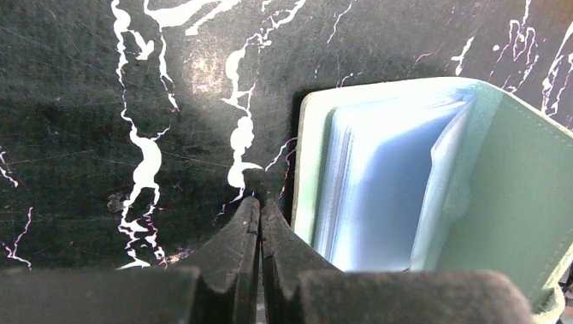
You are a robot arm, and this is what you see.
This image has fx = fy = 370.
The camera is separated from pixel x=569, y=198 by 133 millimetres.
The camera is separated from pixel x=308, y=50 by 128 millimetres.
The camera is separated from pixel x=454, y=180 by 173 millimetres.
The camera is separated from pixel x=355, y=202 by 163 millimetres.
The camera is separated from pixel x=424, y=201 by 177 millimetres.
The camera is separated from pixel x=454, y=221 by 176 millimetres.
